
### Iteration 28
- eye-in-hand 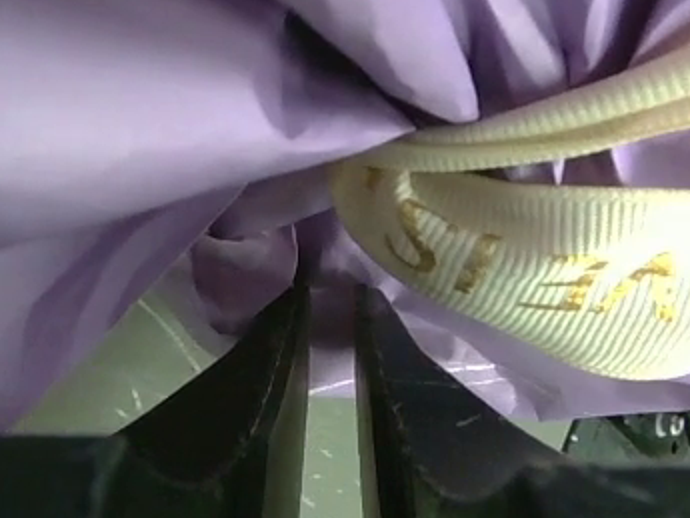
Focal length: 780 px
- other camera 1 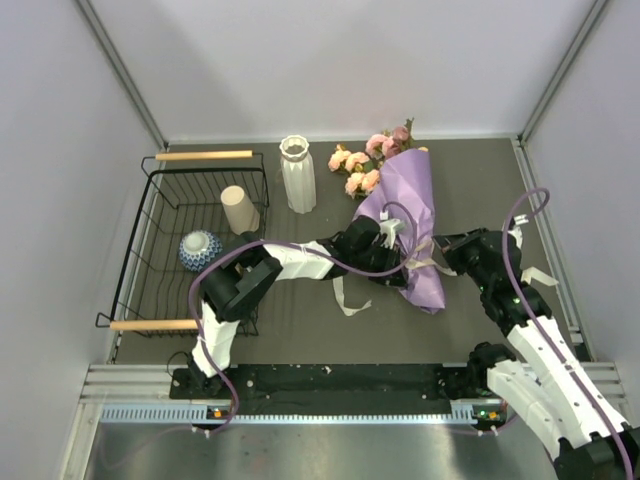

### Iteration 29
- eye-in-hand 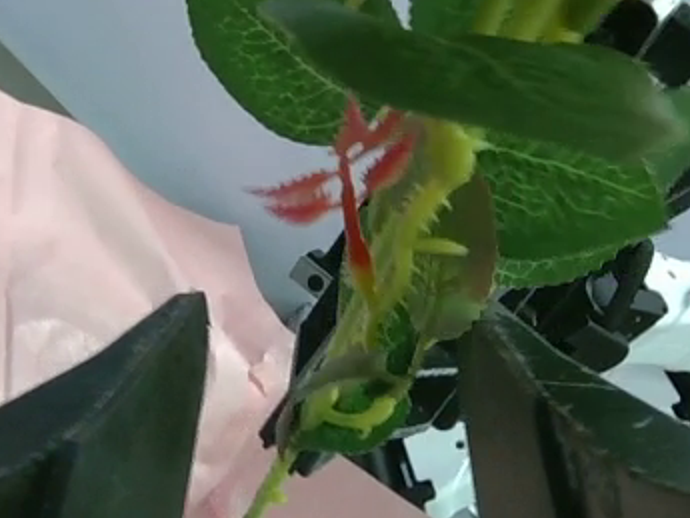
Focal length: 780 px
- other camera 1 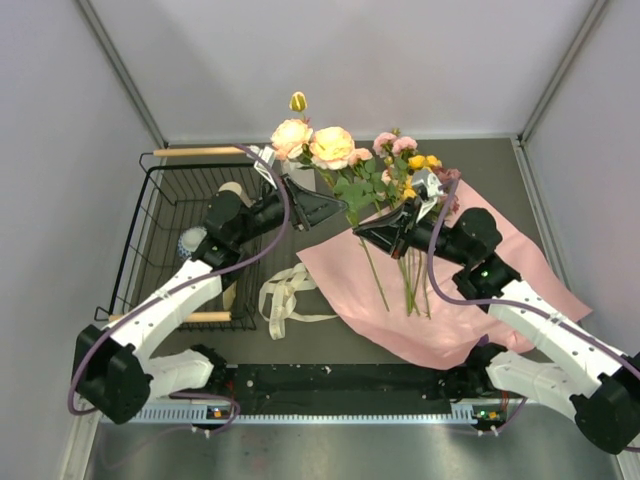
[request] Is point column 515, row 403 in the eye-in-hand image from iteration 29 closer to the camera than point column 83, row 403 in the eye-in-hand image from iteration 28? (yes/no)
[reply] yes
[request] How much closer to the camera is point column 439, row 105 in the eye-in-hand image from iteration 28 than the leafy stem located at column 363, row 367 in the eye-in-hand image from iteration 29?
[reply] 6.8 cm
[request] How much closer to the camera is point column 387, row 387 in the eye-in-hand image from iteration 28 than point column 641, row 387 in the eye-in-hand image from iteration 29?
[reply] 44.1 cm
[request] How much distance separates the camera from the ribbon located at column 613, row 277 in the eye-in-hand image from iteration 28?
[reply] 10.3 cm
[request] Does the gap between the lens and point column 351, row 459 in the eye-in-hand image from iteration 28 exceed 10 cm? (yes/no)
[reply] yes
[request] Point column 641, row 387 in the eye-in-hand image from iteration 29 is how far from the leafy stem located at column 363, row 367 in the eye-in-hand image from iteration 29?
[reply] 42.8 cm
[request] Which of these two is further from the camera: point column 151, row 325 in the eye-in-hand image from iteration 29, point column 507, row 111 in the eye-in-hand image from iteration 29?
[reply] point column 151, row 325 in the eye-in-hand image from iteration 29
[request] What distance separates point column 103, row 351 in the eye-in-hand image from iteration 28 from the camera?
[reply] 15.7 cm
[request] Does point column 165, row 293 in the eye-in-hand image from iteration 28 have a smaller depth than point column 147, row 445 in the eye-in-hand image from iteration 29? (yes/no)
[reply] no
